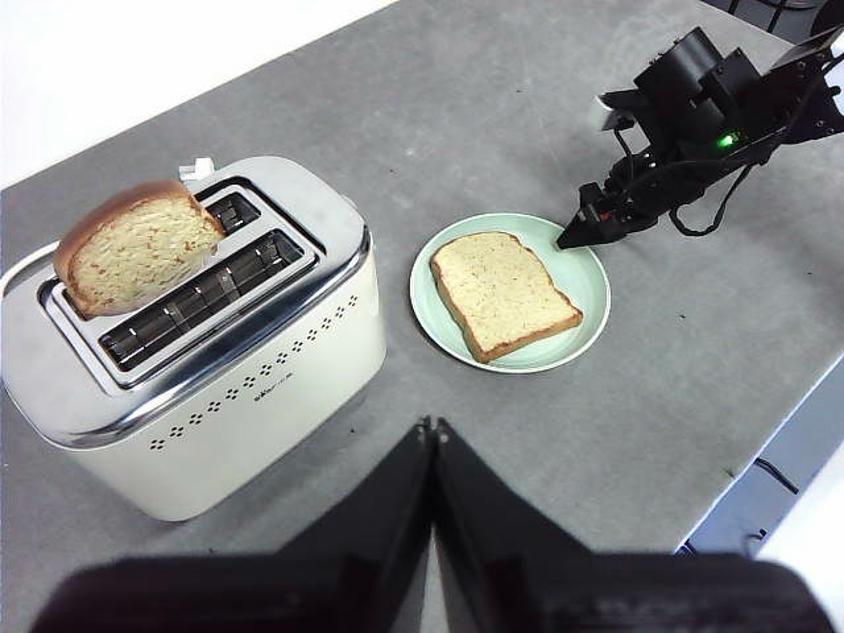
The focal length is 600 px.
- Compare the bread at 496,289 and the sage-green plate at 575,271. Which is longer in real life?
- The sage-green plate.
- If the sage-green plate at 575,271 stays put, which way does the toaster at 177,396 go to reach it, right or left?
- Right.
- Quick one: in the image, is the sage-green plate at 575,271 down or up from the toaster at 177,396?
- Up.
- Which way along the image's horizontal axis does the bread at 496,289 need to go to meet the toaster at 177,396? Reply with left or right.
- Left.
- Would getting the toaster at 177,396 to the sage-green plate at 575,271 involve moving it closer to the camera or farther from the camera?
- Farther.
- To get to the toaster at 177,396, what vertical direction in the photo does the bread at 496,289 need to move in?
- Down.
